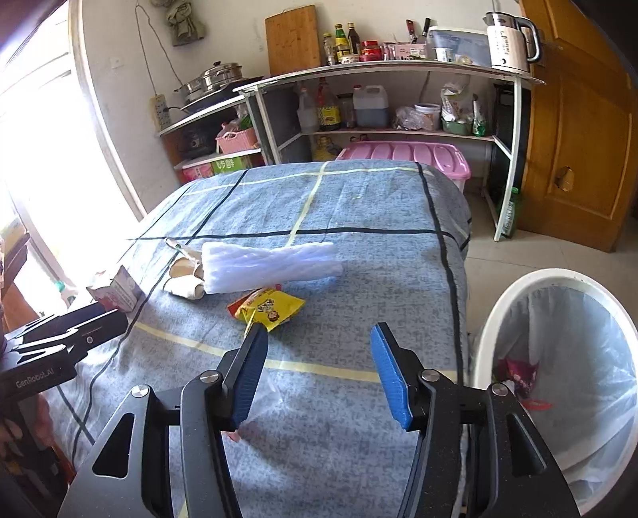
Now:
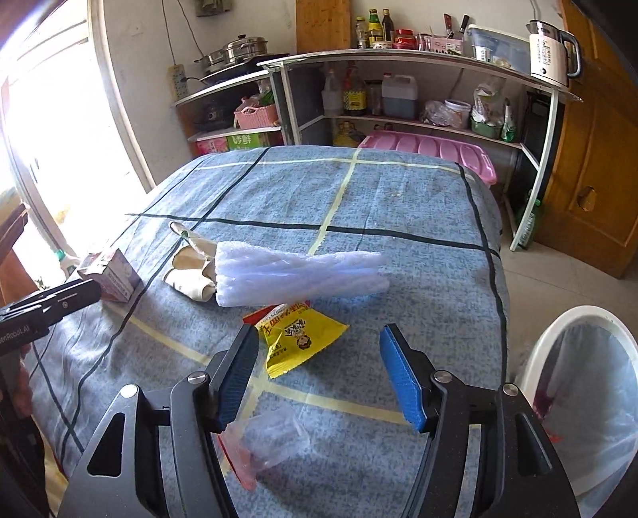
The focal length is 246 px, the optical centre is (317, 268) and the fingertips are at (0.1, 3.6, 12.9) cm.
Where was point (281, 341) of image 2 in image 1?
[255, 316]
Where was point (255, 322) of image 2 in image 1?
[237, 307]
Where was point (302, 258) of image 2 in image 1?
[267, 250]
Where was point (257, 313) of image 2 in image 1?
[239, 301]
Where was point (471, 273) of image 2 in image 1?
[421, 252]
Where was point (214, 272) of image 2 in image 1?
[202, 271]
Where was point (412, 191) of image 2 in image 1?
[371, 192]
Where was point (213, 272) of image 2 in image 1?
[202, 272]
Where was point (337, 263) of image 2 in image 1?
[296, 253]
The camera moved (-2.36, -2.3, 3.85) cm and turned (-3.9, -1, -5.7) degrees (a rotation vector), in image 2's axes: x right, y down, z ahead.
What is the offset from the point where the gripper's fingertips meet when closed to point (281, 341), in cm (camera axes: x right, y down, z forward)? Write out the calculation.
Match in image 1: (255, 316)
Lens distortion: small
Corrected for the turn = (255, 316) rotated by (3.9, 1, 5.7) degrees = (257, 293)
Shift in y = 293 - 341 = -48 px
Pixels from centre = 293 - 268 = 25 px
Depth = (focal length * move down - pixels from centre * move ahead) / shift = (246 * (-2.3) - 25 * 3.85) / (-48) = (-565.8 - 96.25) / (-48) = -662.05 / (-48) = 13.8 cm
Right of the camera: about -2.1 cm
Down from the camera: about 4.3 cm
From the fingertips = (right, down, depth) - fingertips = (-2.1, 4.3, 13.8) - (0.1, 3.6, 12.9) = (-2.2, 0.7, 0.9) cm
Between the fingers? maybe
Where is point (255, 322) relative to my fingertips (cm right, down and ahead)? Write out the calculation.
Match in image 1: (237, 307)
Lens distortion: small
Corrected for the turn = (237, 307) rotated by (3.9, 1, 5.7) degrees = (240, 282)
Shift in y = 282 - 322 = -40 px
Pixels from centre = 282 - 268 = 14 px
Depth = (focal length * move down - pixels from centre * move ahead) / shift = (246 * (-2.3) - 14 * 3.85) / (-40) = (-565.8 - 53.9) / (-40) = -619.7 / (-40) = 15.5 cm
Right of the camera = (x - centre x) * depth / focal length = (255 - 317) * 15.5 / 246 = -3.9 cm
Down from the camera = (y - centre y) * depth / focal length = (322 - 268) * 15.5 / 246 = 3.4 cm
From the fingertips = (right, down, depth) - fingertips = (-3.9, 3.4, 15.5) - (0.1, 3.6, 12.9) = (-4.0, -0.2, 2.6) cm
Between the fingers? no
